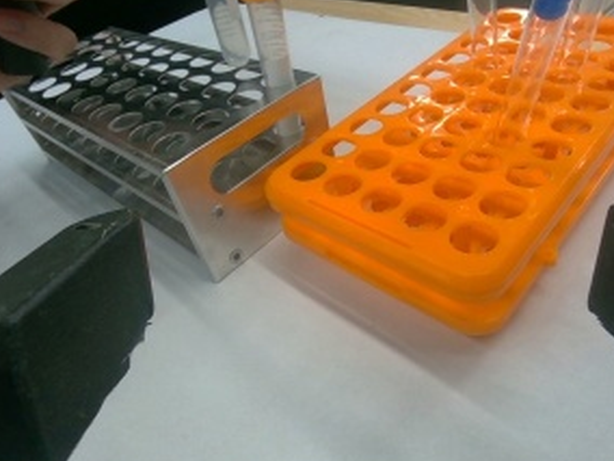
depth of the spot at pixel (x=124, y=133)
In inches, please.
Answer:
That's 9.6 in.
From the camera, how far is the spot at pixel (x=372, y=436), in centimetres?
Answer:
It's about 17.7 cm away.
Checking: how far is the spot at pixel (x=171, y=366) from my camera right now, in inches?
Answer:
It's roughly 8.7 in from the lens.
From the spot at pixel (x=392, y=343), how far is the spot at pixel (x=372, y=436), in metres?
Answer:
0.042 m or so.
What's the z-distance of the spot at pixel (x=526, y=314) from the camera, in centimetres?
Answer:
Looks like 20.0 cm.
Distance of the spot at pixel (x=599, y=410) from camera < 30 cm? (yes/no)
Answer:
Yes
